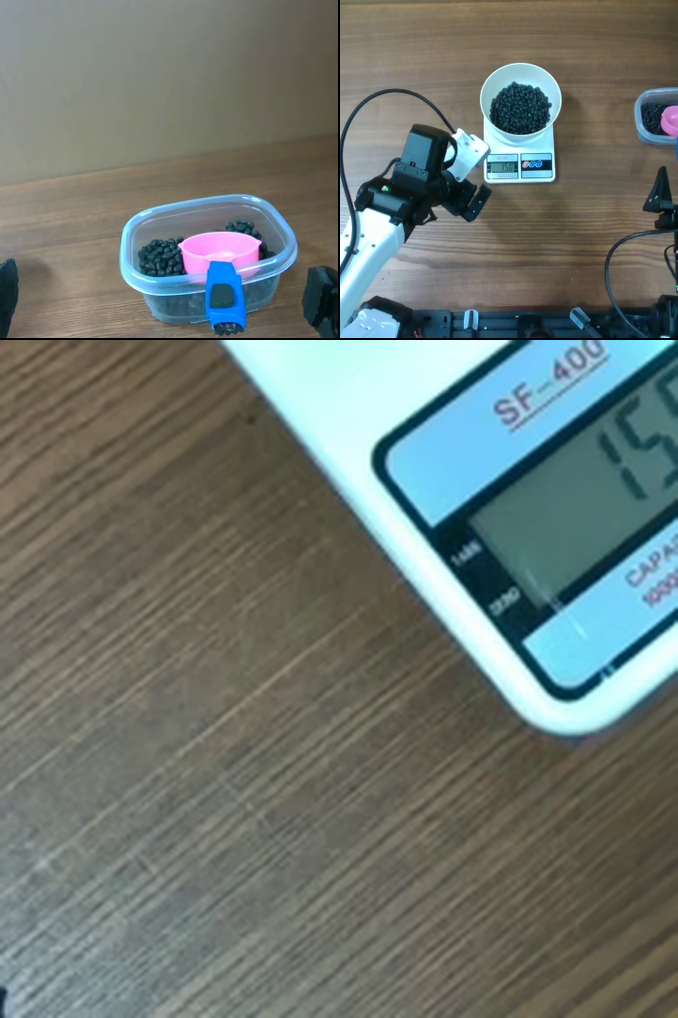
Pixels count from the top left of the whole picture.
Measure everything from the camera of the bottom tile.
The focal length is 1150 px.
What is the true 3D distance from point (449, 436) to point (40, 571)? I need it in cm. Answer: Roughly 8.3 cm.
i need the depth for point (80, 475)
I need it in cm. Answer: Close to 22.9 cm.
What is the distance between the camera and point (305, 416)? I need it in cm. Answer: Around 20.0 cm.
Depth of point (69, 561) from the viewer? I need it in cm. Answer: Depth: 22.8 cm.
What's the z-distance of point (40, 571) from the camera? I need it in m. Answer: I'd say 0.228 m.
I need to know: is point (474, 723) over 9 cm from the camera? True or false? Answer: True.
